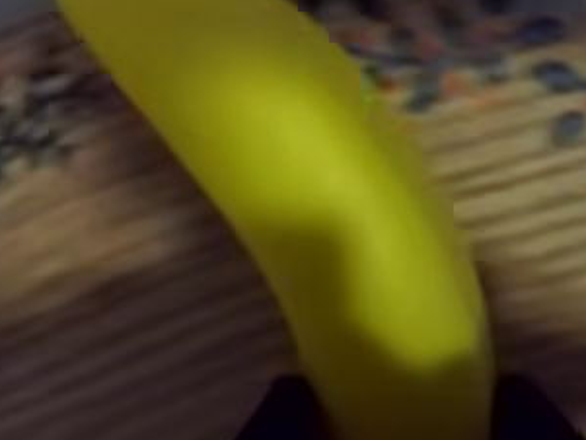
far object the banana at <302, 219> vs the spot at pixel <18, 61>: The spot at pixel <18, 61>.
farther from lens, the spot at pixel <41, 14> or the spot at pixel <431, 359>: The spot at pixel <41, 14>.
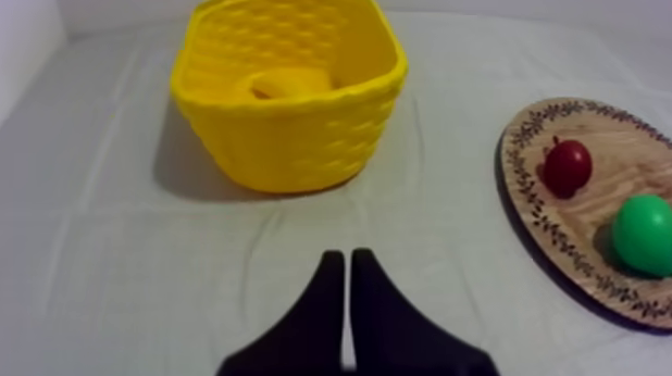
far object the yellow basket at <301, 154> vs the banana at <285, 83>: The banana.
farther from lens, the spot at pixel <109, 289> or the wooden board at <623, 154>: The wooden board at <623, 154>.
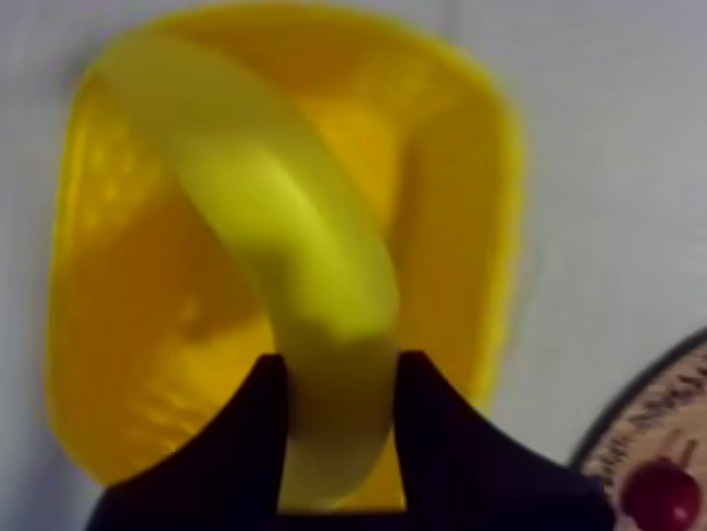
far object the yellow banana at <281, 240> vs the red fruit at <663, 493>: The red fruit.
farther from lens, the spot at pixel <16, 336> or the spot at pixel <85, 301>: The spot at pixel <16, 336>.
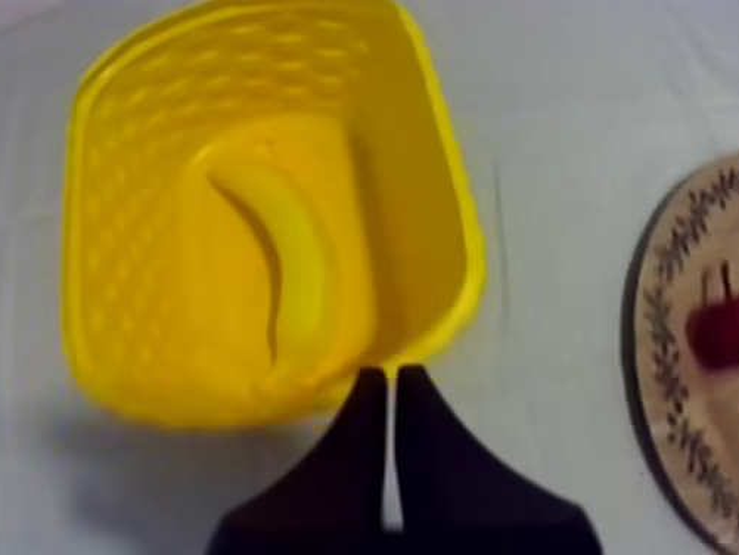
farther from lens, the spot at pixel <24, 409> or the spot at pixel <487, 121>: The spot at pixel <487, 121>.
